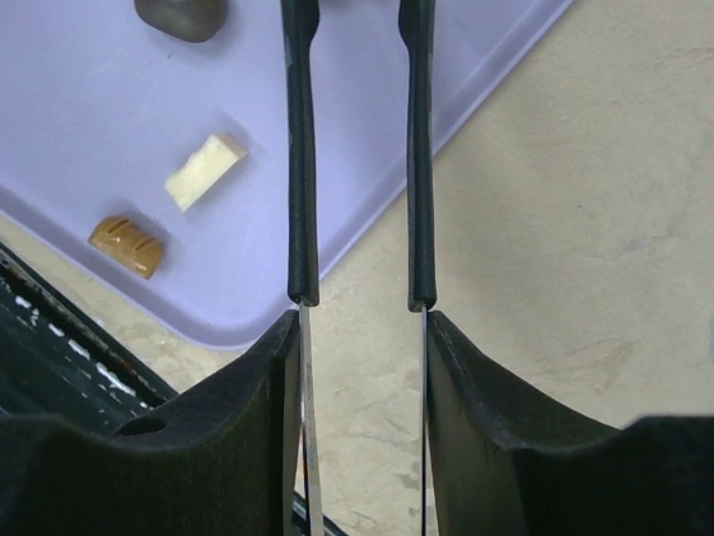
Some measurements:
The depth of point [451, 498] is 93 mm.
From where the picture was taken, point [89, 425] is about 306 mm away.
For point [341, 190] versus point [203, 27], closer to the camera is point [203, 27].
